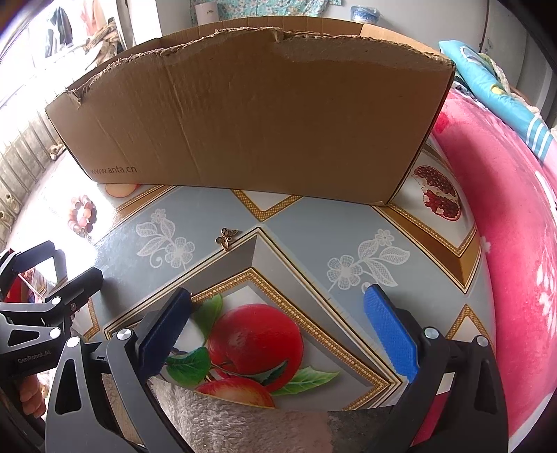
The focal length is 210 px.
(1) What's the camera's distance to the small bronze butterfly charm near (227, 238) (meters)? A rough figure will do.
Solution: roughly 0.13 m
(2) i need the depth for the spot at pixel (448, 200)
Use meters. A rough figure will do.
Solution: roughly 0.14 m
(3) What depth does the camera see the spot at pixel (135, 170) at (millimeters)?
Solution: roughly 145 mm
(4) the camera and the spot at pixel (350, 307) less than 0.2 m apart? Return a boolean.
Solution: true
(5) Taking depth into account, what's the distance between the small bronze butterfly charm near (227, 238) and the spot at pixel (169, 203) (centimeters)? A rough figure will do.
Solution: roughly 6 cm
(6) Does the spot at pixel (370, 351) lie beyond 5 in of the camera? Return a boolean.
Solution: false
